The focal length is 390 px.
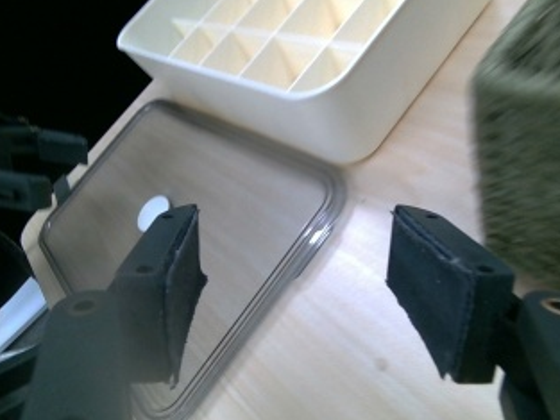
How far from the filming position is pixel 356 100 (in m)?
0.220

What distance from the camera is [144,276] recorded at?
0.067 m

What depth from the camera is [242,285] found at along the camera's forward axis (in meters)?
0.256

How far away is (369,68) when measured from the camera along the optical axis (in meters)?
0.213

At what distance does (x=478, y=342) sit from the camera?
7.1cm

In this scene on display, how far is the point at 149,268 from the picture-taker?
0.230 feet

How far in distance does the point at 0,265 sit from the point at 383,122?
141.6 cm

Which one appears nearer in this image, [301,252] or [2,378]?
[2,378]

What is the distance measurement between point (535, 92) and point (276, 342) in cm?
17.9

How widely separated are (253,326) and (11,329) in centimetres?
150.1

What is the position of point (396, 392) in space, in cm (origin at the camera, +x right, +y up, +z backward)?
(5.6, -8.8, -18.9)

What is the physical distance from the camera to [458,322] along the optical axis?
72 mm

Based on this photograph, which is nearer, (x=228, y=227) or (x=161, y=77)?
(x=228, y=227)

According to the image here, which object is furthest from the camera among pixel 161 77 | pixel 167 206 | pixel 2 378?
pixel 161 77

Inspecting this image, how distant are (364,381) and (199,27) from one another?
34.3 centimetres

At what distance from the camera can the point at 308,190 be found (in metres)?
0.271

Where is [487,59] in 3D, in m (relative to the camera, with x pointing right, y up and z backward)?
(0.060, 0.043, -0.114)

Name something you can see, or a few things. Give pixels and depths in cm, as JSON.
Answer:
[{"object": "lid", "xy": [240, 190], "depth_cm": 30.1}]
